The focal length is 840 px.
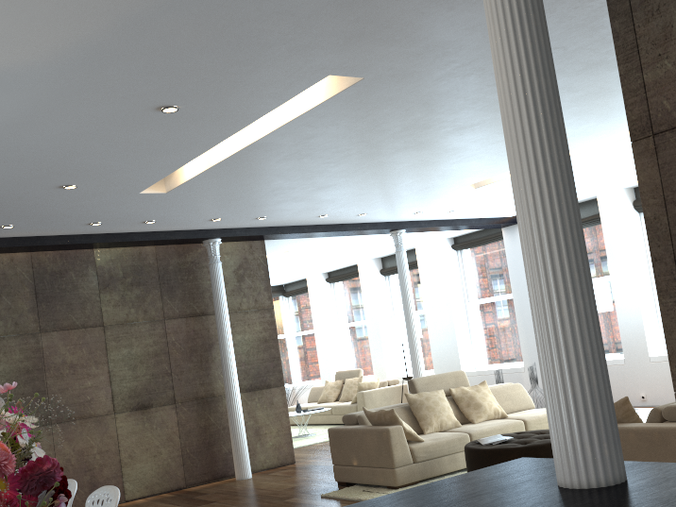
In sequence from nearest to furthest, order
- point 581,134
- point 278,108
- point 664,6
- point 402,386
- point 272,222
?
point 664,6
point 278,108
point 581,134
point 272,222
point 402,386

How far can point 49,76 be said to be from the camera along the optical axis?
4362 millimetres

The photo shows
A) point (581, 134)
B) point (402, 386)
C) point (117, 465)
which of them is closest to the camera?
point (581, 134)

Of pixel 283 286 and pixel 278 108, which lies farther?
pixel 283 286

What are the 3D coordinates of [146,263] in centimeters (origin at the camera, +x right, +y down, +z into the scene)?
(-227, 12, 987)

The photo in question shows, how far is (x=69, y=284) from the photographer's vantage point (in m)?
9.28

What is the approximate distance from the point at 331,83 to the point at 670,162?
2665mm

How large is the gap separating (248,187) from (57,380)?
3.21 metres

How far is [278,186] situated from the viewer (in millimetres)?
8071

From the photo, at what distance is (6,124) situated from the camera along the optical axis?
5016 mm

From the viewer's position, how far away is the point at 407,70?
5189mm

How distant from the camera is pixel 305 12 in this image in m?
4.08

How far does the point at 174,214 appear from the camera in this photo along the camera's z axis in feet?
28.6

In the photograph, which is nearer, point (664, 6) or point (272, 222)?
point (664, 6)

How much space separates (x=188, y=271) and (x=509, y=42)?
8.23 m

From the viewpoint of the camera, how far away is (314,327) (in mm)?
17815

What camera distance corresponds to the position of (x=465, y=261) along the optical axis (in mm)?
14630

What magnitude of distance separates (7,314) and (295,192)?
3.38 m

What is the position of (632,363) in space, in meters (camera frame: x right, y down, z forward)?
(4.04, 1.51, 11.63)

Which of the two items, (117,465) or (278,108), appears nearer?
(278,108)

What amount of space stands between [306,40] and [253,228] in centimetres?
599

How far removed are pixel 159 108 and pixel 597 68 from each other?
2.93m

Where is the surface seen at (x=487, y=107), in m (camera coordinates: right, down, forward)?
(1.11, -1.09, 6.34)
